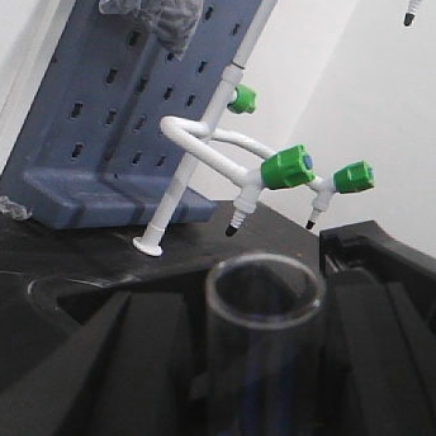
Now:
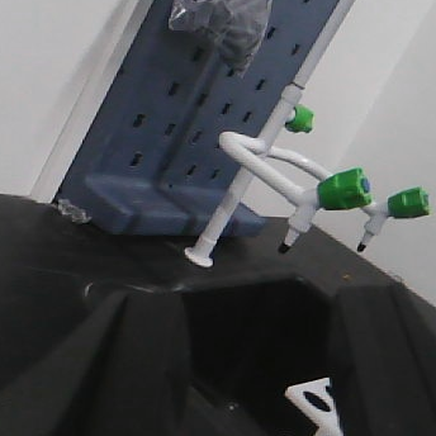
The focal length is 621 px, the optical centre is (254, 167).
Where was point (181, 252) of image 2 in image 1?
[130, 243]
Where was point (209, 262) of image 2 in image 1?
[159, 251]
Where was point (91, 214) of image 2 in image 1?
[32, 210]
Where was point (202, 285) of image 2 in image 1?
[151, 274]
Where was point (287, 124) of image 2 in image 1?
[229, 106]
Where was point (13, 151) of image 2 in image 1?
out of view
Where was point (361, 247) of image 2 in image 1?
[310, 225]
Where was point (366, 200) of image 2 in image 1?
[310, 177]
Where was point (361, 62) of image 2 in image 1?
[303, 40]
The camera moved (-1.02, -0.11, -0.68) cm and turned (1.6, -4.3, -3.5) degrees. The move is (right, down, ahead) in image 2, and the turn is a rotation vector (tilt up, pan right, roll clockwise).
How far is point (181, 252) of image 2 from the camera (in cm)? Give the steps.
Match in image 1: (130, 243)
Lens distortion: small
Corrected for the turn = (130, 243) rotated by (-1.6, 4.3, 3.5) degrees = (173, 253)
Parallax in x = 173 − 181 = -8 px, too small to triangulate
Depth by eye ≈ 86.6 cm
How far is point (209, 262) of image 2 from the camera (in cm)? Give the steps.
Match in image 1: (159, 251)
Lens distortion: small
Corrected for the turn = (159, 251) rotated by (-1.6, 4.3, 3.5) degrees = (200, 263)
Parallax in x = 200 − 209 = -9 px, too small to triangulate
Depth by eye ≈ 87.5 cm
